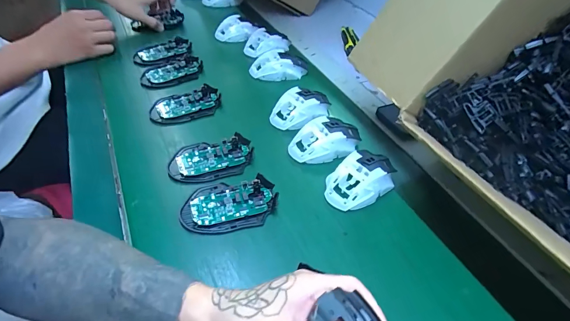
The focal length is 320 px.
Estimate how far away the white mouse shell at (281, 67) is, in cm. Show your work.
Edge pixels: (248, 70), (307, 70)
Real span ≈ 11.6 cm
Span in the image = 307 - 248 = 59 px
Depth = focal length * real span / span in the image = 320 * 11.6 / 59 = 62.9 cm
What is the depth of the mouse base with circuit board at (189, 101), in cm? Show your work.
Edge pixels: (150, 119), (221, 95)
Real span ≈ 12.5 cm
Span in the image = sqrt((221 - 150)^2 + (119 - 95)^2) = 75 px
Depth = focal length * real span / span in the image = 320 * 12.5 / 75 = 53.3 cm
